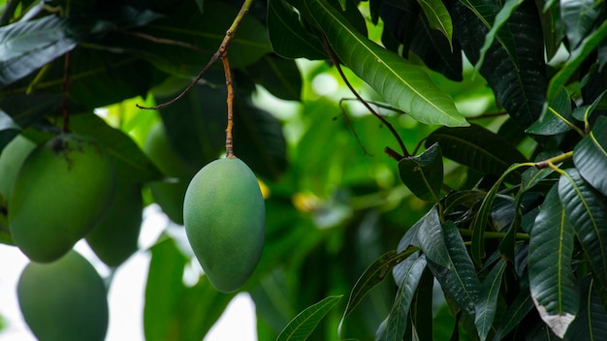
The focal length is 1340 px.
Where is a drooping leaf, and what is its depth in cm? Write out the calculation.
Location: (553, 265)
Edge pixels: (549, 192), (559, 335)
Span in the image = √((559 - 549)² + (335 - 192)²) = 143 px
Real span ≈ 10.9 cm
Depth = focal length × real span / span in the image = 1340 × 10.9 / 143 = 102.1 cm
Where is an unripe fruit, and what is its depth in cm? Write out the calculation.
Location: (225, 222)
Edge pixels: (221, 159), (230, 292)
Span in the image = √((230 - 221)² + (292 - 159)²) = 133 px
Real span ≈ 11.0 cm
Depth = focal length × real span / span in the image = 1340 × 11.0 / 133 = 110.8 cm
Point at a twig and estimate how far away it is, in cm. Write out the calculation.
Location: (363, 100)
Edge pixels: (322, 35), (408, 156)
Span in the image = √((408 - 322)² + (156 - 35)²) = 148 px
Real span ≈ 13.9 cm
Depth = focal length × real span / span in the image = 1340 × 13.9 / 148 = 125.9 cm
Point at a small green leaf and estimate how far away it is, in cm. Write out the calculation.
Location: (476, 148)
Edge pixels: (429, 136), (524, 161)
Span in the image = √((524 - 429)² + (161 - 136)²) = 98 px
Real span ≈ 9.6 cm
Depth = focal length × real span / span in the image = 1340 × 9.6 / 98 = 131.3 cm
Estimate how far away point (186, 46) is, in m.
1.493
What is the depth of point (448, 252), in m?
1.109
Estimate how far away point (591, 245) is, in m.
1.007
